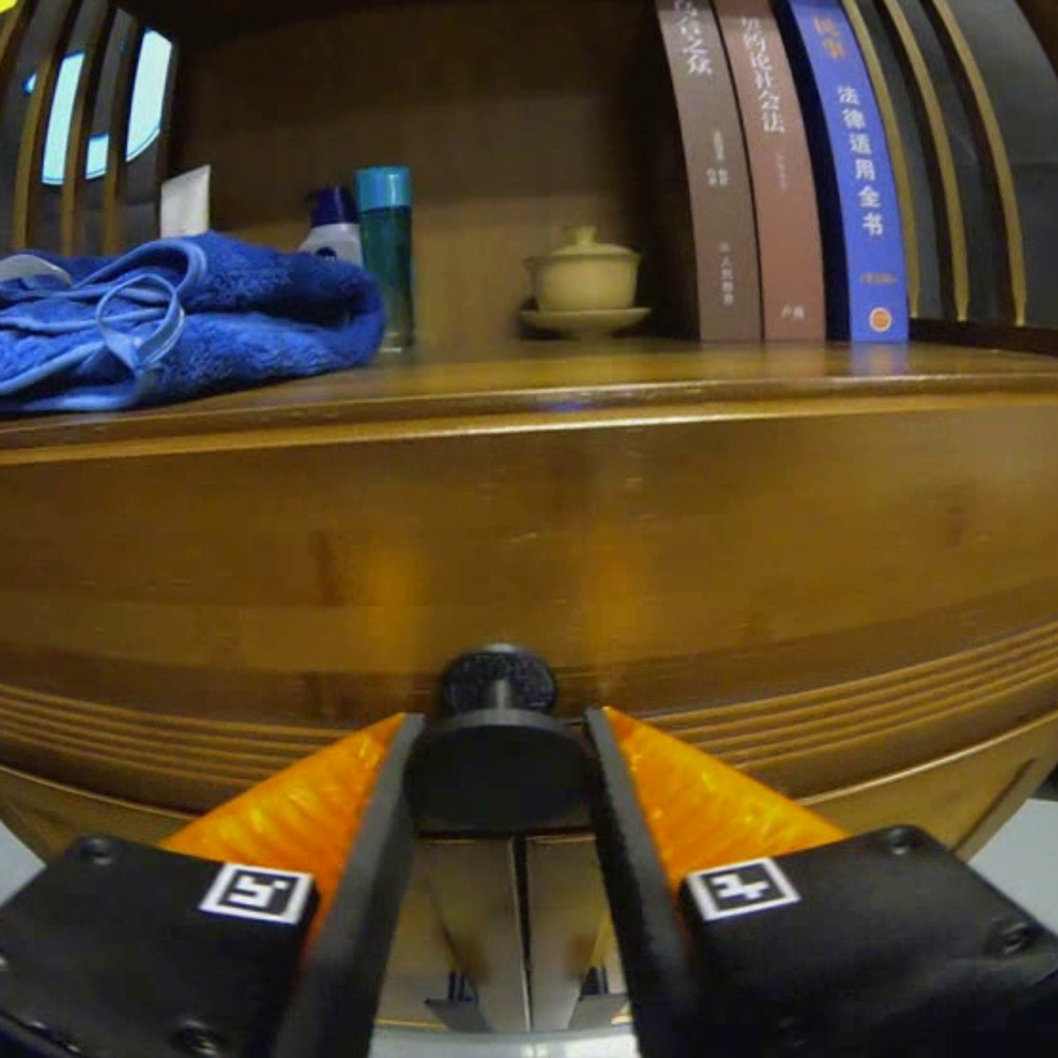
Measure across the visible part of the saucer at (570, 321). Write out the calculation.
True size: about 7.4 cm
Edge pixels: (527, 323), (641, 321)
Size in pixels = sqrt((641 - 527)^2 + (323 - 321)^2) = 114 px
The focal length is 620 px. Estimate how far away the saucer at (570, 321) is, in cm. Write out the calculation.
Distance = focal length * true size / size in pixels = 620 * 7.4 / 114 = 40.2 cm
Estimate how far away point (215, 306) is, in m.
0.20
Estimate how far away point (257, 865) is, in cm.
7.4
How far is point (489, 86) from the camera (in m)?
0.42
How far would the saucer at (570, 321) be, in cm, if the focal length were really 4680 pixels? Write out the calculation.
Distance = focal length * true size / size in pixels = 4680 * 7.4 / 114 = 303.8 cm
